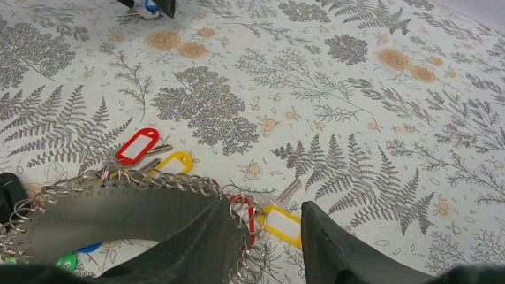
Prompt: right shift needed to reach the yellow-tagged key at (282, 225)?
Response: yes

